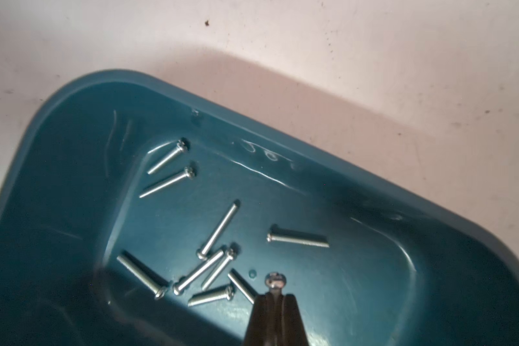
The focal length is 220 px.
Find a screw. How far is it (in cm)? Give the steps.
Location: (159, 290)
Opposite edges: (125, 256), (163, 295)
Size in the image = √((163 − 125)² + (295 − 256)²) = 54 px
True size ≈ 3.9 cm
Distance = focal length × true size ÷ size in the image = 220 × 3.9 ÷ 54 = 15.9 cm
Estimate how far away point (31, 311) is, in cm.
13.1
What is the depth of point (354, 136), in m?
0.16
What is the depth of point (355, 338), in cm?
15.2
